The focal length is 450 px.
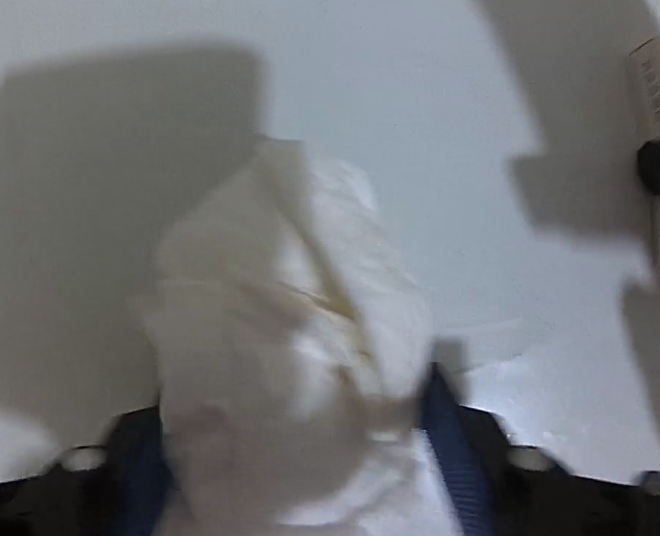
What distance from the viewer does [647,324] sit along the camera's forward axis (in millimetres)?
131

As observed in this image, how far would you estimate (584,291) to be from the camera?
130 millimetres

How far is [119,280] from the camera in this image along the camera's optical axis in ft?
0.40

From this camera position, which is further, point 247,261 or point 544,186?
point 544,186

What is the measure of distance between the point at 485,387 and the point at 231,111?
111 mm

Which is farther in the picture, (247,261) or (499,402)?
(499,402)

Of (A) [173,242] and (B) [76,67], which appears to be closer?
(A) [173,242]

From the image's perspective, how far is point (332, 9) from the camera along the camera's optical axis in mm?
130

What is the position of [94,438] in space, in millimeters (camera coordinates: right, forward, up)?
(-71, 118, -53)

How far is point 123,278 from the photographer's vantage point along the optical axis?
0.398 feet

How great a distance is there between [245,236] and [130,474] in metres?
0.06

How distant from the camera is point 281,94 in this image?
0.13 m

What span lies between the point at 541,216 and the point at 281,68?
0.09 metres

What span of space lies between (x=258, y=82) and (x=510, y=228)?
0.09 m

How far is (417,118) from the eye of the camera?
0.424 ft

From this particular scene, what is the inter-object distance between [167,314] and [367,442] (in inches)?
2.10

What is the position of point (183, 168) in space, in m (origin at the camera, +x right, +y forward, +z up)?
(-0.042, 0.124, 0.029)

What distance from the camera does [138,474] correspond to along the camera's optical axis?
79 mm

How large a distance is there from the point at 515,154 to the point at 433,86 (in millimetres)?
33

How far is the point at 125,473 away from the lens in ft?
0.24

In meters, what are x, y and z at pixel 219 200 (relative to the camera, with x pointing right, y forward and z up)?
(-0.026, 0.102, 0.016)
